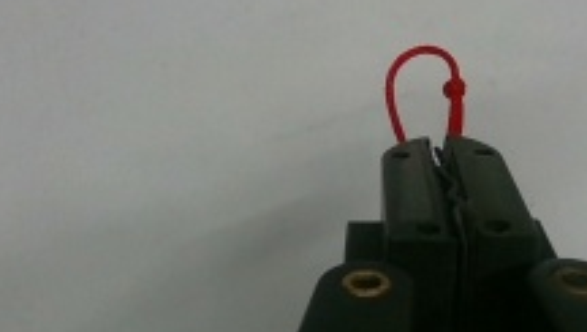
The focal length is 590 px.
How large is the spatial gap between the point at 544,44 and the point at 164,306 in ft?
0.445

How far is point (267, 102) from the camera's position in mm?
180

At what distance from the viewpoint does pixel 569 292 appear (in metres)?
0.068

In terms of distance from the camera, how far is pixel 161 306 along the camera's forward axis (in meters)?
0.157

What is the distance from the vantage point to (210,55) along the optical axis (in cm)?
19.0

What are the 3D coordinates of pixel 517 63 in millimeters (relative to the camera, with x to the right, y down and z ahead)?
(70, -32, 175)

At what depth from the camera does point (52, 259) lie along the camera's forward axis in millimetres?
167

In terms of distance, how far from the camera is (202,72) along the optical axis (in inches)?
7.39

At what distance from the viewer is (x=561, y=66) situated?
0.173 meters

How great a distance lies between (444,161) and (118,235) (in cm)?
9.7

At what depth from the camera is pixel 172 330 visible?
0.154m

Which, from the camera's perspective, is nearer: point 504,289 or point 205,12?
point 504,289

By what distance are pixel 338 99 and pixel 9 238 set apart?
3.85 inches

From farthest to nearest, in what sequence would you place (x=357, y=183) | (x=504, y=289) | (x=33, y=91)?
(x=33, y=91), (x=357, y=183), (x=504, y=289)

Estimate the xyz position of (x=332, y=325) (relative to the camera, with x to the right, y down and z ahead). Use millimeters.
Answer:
(5, 18, 66)

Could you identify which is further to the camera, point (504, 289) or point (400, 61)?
point (400, 61)

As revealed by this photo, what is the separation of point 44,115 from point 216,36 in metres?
0.056

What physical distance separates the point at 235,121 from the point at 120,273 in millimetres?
52

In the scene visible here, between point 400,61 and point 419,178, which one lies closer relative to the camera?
point 419,178

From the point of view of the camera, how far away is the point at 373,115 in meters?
0.174

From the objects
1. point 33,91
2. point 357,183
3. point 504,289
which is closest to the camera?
point 504,289

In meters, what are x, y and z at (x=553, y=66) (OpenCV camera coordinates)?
(0.080, -0.031, 0.173)
